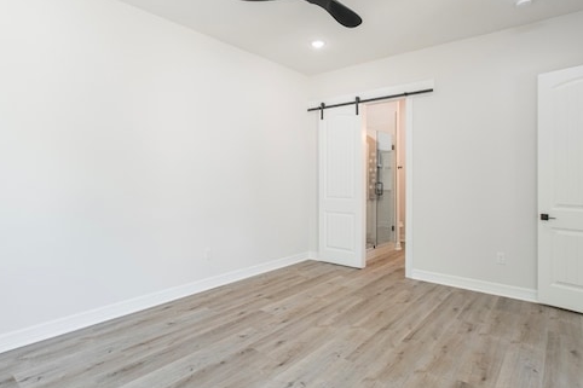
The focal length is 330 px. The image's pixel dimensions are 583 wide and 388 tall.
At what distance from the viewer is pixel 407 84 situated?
13.8 ft

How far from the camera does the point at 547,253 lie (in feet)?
10.7

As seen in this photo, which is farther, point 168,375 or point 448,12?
point 448,12

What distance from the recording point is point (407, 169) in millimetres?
4237

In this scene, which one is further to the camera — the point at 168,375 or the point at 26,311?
the point at 26,311

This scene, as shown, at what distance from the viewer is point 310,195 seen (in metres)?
5.26

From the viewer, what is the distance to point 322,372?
2.24 meters

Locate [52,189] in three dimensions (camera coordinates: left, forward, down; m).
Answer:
(1.97, 2.74, -0.05)

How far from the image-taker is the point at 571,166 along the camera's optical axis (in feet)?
10.1

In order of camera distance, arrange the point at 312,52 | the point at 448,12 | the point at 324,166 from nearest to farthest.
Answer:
1. the point at 448,12
2. the point at 312,52
3. the point at 324,166

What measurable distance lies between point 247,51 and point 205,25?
2.62 ft

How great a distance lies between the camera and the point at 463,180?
3.84 metres

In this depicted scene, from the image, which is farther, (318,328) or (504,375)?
(318,328)

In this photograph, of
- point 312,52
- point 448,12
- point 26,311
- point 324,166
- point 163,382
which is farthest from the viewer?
point 324,166

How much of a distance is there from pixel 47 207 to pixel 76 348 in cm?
113

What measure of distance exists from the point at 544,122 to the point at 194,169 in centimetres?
371

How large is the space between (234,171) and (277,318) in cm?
189

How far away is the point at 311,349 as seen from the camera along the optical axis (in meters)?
2.54

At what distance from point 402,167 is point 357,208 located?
2126 millimetres

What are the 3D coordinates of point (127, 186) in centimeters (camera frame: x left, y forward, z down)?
(158, 318, -8)

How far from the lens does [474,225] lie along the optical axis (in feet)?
12.4

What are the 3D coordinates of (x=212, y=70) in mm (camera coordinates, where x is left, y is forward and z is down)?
(944, 3841, -1483)

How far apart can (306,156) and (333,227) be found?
1.21 meters
